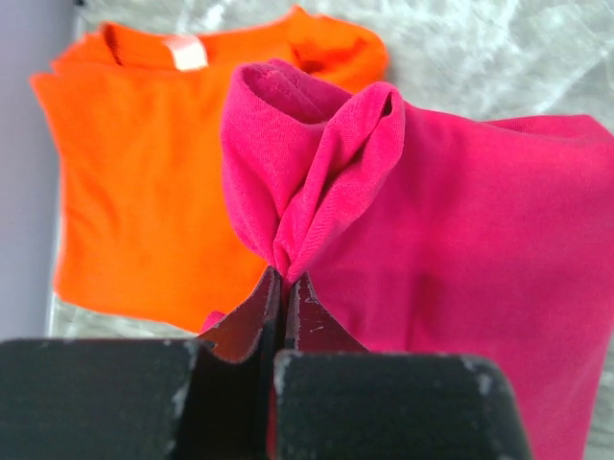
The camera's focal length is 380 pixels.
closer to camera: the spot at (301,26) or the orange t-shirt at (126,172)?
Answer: the spot at (301,26)
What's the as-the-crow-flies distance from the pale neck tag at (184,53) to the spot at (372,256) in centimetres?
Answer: 21.5cm
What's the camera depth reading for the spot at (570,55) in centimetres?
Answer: 20.7cm
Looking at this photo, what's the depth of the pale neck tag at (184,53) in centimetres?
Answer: 27.5cm
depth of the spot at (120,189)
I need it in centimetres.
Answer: 28.9cm
